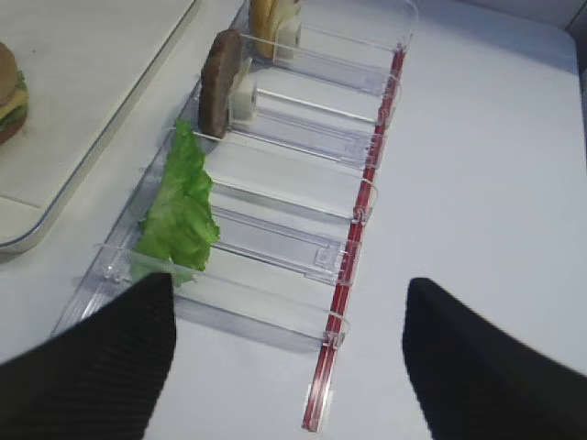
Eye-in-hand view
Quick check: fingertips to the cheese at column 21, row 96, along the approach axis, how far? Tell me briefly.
About 0.266 meters.
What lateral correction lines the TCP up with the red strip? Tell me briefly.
0.019 meters right to line up with the red strip.
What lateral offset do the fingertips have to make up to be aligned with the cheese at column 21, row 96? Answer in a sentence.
It comes to 0.218 meters left.
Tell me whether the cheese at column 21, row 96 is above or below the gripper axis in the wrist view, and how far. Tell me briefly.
0.016 meters up in the wrist view.
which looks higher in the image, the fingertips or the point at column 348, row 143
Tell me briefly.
The point at column 348, row 143 is higher in the image.
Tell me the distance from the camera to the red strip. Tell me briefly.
About 0.305 meters.
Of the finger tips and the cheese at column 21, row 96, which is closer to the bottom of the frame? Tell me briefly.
The finger tips are closer to the bottom edge than the cheese at column 21, row 96.
